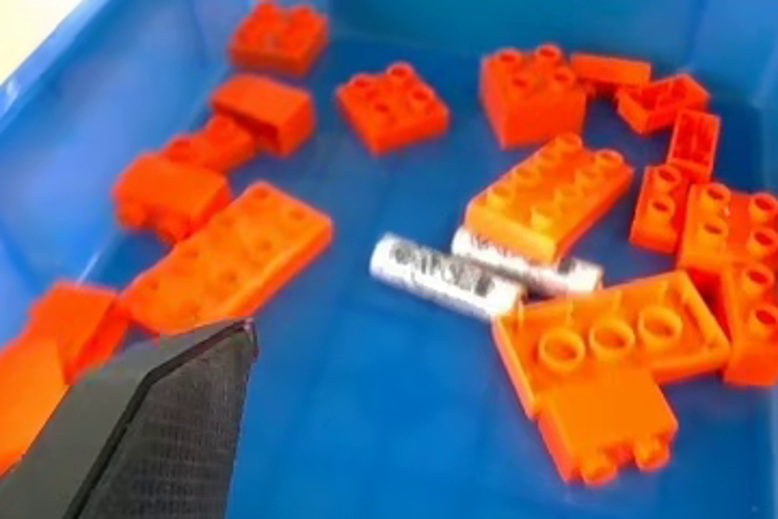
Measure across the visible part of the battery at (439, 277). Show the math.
True span ≈ 4.5 cm
Edges: (372, 254), (517, 304)
Apparent span = √((517 − 372)² + (304 − 254)²) = 153 px
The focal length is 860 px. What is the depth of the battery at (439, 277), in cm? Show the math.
Distance from the camera = focal length × true span / apparent span = 860 × 4.5 / 153 = 25.3 cm
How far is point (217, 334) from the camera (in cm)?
9.1
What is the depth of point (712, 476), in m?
0.217
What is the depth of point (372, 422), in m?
0.224
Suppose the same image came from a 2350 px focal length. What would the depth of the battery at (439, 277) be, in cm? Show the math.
Distance from the camera = focal length × true span / apparent span = 2350 × 4.5 / 153 = 69.1 cm
